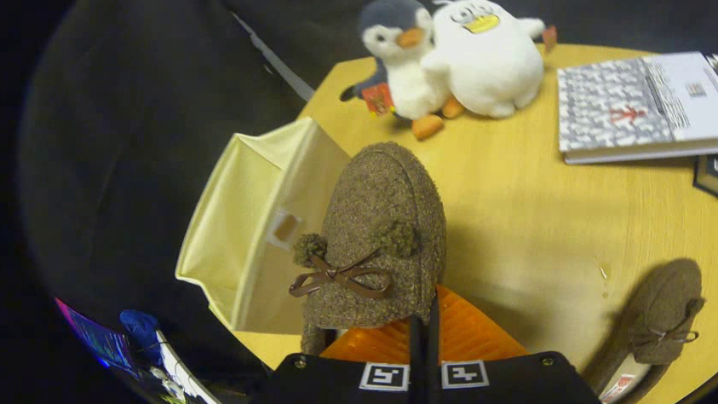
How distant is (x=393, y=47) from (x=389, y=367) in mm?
356

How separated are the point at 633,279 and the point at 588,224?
97mm

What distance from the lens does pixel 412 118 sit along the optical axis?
392mm

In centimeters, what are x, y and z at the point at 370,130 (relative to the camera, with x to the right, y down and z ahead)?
(1.7, -14.8, 49.6)

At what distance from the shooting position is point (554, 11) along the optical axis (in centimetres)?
32.7

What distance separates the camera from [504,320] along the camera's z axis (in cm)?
25.6

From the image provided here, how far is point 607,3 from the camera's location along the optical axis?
224 mm

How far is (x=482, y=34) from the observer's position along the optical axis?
25.9 cm

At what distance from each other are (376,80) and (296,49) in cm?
65.3

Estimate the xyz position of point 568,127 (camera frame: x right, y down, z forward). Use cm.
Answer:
(24.6, -10.1, 25.3)

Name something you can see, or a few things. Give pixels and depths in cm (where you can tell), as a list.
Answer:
- cream fabric storage box [255,227]
- flat book [638,104]: 18.1 cm
- brown woolly shoe [382,218]
- wooden table [536,201]: 28.3 cm

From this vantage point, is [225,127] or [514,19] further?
[225,127]

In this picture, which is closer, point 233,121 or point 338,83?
point 338,83

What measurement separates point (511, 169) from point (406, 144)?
0.578 feet

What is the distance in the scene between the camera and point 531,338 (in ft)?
0.75

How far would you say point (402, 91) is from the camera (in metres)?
0.35

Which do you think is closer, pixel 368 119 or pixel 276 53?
pixel 368 119

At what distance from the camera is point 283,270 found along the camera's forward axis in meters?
0.27
